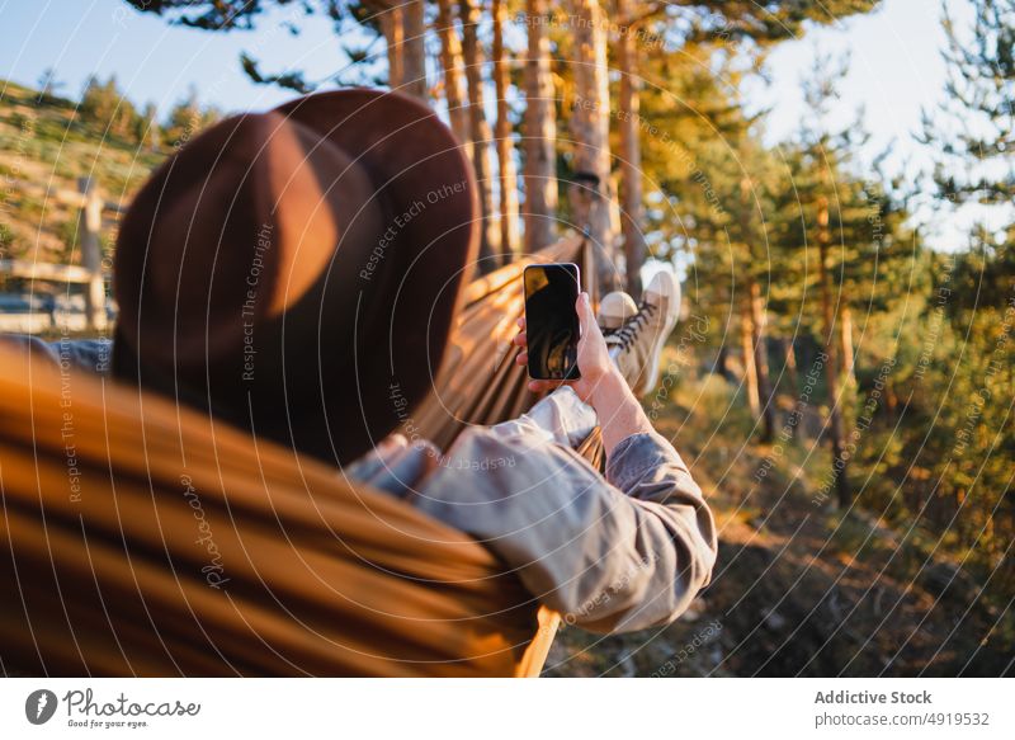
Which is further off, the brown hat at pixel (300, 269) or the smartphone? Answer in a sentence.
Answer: The smartphone is more distant.
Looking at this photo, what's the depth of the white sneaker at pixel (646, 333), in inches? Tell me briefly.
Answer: About 67.7 inches.
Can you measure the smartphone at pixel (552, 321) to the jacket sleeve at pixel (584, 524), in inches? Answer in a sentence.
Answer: It's about 13.4 inches.
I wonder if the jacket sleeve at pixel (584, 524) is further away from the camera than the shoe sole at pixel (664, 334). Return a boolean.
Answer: false
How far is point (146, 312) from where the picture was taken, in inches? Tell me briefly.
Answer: 31.9 inches, roughly.
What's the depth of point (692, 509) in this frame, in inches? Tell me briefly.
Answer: Approximately 35.2 inches.
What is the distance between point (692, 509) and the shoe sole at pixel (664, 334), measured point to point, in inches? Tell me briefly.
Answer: approx 38.2 inches
